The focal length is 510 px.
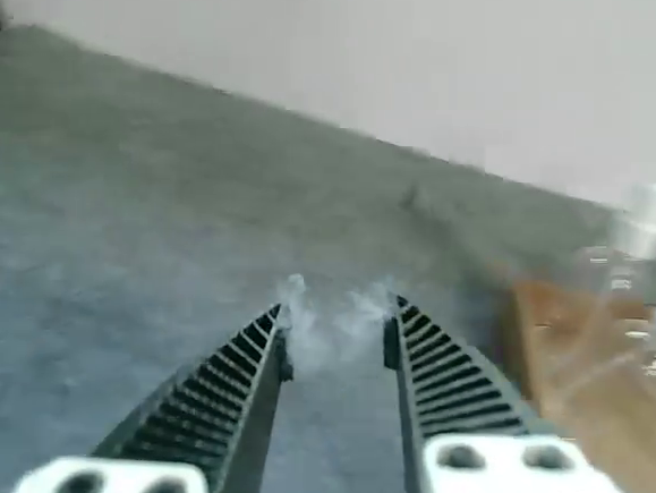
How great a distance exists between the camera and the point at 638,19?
0.370 metres

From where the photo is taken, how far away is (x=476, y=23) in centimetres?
40.3

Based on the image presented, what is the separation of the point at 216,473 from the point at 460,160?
1.466ft

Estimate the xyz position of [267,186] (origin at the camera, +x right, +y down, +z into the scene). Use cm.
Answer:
(-5.0, -5.0, 42.3)

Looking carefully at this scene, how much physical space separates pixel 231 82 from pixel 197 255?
21.6cm

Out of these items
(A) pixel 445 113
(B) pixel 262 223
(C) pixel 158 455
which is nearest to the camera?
(C) pixel 158 455

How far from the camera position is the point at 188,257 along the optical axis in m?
0.364

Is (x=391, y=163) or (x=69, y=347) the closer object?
(x=69, y=347)

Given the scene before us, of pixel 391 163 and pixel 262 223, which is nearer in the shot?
pixel 262 223

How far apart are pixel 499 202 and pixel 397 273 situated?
135 mm

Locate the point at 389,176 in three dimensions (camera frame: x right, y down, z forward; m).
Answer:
(0.054, -0.062, 0.454)

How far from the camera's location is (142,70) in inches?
19.88

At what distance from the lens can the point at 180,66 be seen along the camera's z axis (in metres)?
0.507

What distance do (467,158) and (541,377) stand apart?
0.806 ft

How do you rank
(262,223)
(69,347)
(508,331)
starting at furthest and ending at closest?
(262,223) > (508,331) > (69,347)

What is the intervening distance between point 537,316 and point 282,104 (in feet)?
0.994

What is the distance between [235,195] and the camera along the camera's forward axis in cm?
41.1

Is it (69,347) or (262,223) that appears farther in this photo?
(262,223)

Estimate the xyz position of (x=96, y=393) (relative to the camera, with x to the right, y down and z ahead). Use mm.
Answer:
(-132, 84, 293)

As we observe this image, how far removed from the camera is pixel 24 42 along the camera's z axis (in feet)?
1.678

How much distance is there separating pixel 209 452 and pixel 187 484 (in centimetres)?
1.2

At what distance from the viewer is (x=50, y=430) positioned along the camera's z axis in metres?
0.277

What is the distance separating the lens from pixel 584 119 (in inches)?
16.90
